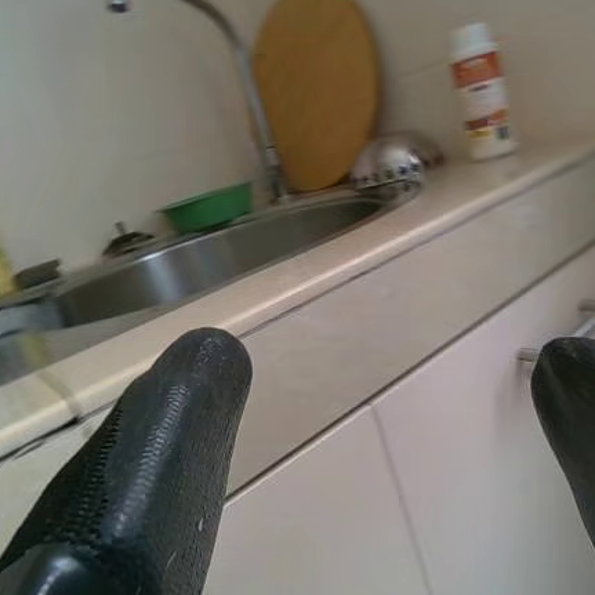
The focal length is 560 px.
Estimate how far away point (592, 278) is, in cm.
47.1
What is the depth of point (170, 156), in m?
0.85
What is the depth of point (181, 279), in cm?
74.8
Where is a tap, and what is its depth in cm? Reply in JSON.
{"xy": [243, 64], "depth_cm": 83.3}
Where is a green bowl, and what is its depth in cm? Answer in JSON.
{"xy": [205, 206], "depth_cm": 76.7}
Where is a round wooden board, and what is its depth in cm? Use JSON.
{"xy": [320, 82], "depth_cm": 81.7}
